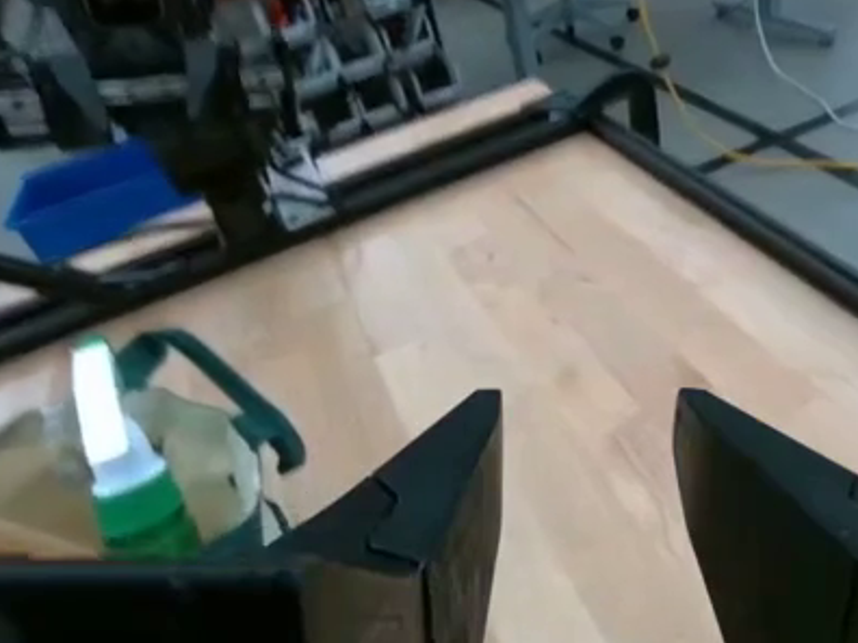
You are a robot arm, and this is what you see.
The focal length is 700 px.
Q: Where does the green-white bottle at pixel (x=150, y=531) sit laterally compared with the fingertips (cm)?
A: Around 15.3 cm left.
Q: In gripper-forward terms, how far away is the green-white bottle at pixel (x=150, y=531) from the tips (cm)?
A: Close to 12.2 cm.
